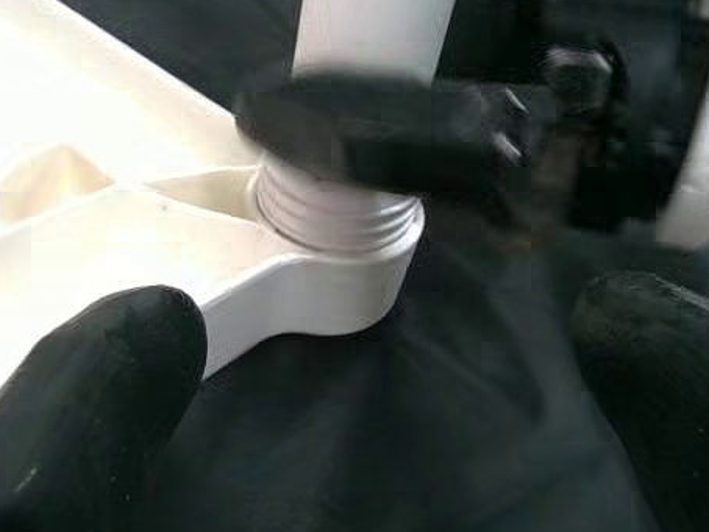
Q: What's the as-the-crow-flies distance from the spot at pixel (x=42, y=133) to the threaded collar at (x=334, y=214) (inches)? Reply in plain English.
A: The spot at pixel (x=42, y=133) and the threaded collar at (x=334, y=214) are 4.6in apart.
Q: What's the as-the-crow-flies distance from the spot at pixel (x=302, y=425) to the spot at pixel (x=22, y=7) (inches)? Reply in plain English.
A: The spot at pixel (x=302, y=425) and the spot at pixel (x=22, y=7) are 7.8in apart.
Q: What's the as-the-crow-flies distance from the spot at pixel (x=383, y=92) to the spot at pixel (x=30, y=161) (inches)? Reply in plain English.
A: The spot at pixel (x=383, y=92) and the spot at pixel (x=30, y=161) are 4.7in apart.
Q: What's the as-the-crow-flies distance from the spot at pixel (x=250, y=515) to the spot at pixel (x=708, y=130) (inches)? Reply in plain English.
A: The spot at pixel (x=250, y=515) and the spot at pixel (x=708, y=130) are 4.7in apart.
Q: What's the range from the camera to the spot at pixel (x=708, y=130) (inches)? Reply in plain English.
A: The camera depth at the spot at pixel (x=708, y=130) is 4.4in.
Q: What's the distance to the threaded collar at (x=334, y=214) from the camera position (inches)? Reply in plain English.
A: From the lens, the threaded collar at (x=334, y=214) is about 6.1in away.
